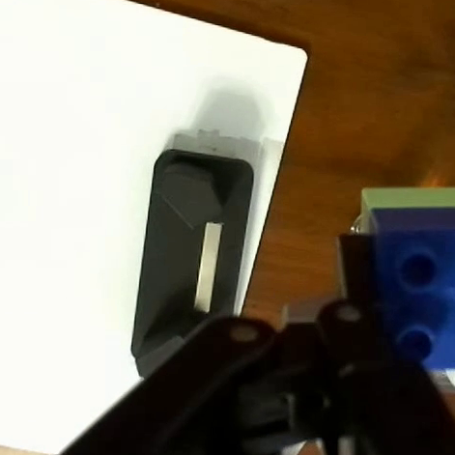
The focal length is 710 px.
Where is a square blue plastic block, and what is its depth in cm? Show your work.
Location: (449, 249)
Edge pixels: (450, 208), (452, 368)
Apparent size = sqrt((452 - 450)^2 + (368 - 208)^2) = 160 px
Physical size: about 3.4 cm
Depth = focal length * physical size / apparent size = 710 * 3.4 / 160 = 15.1 cm
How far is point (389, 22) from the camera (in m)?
0.440
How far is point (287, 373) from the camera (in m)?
0.117
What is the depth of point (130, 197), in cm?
44.6
